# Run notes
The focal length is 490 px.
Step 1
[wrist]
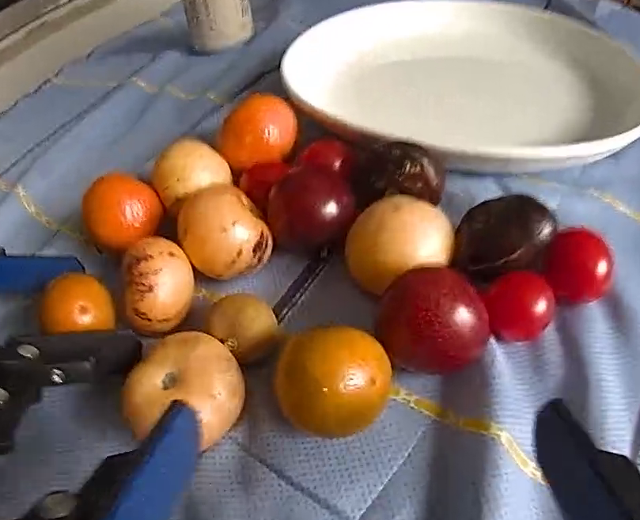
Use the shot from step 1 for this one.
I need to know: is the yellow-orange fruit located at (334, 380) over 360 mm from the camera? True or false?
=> False
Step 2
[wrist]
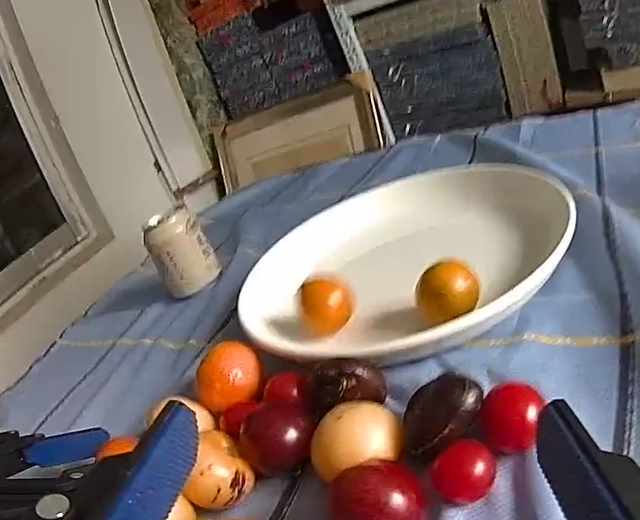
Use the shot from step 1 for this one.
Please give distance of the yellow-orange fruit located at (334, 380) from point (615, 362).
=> About 113 mm, straight-line.
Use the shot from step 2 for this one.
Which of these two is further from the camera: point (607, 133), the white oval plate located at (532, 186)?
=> Point (607, 133) is the more distant one.
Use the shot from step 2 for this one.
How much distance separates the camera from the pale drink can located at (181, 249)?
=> Somewhere near 496 mm.
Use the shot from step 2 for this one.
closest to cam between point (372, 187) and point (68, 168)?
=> Point (372, 187) is the nearer one.
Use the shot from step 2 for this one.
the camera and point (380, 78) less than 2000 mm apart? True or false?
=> True
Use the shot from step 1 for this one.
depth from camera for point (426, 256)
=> Estimated at 188 mm.
